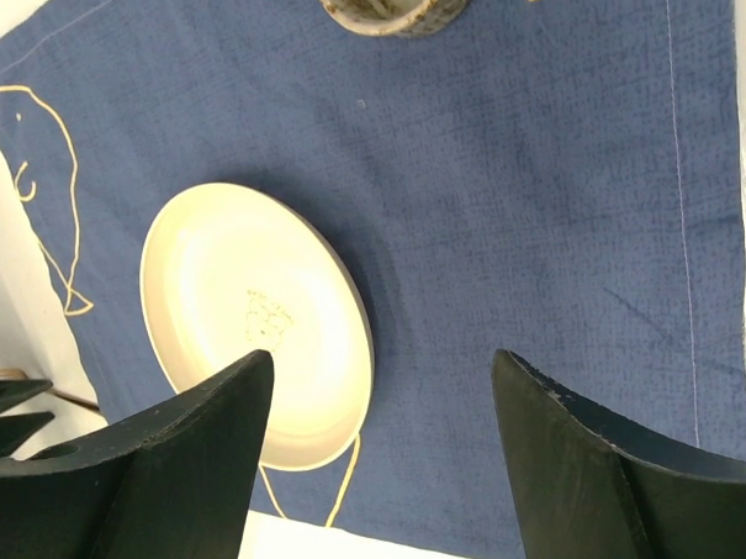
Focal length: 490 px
Which way, left or right, is the wrong direction to pan the camera to centre the plate at (238,278)?
right

As a diptych made by cutting this image in two, which panel omits the plate at (238,278), right or left?
right

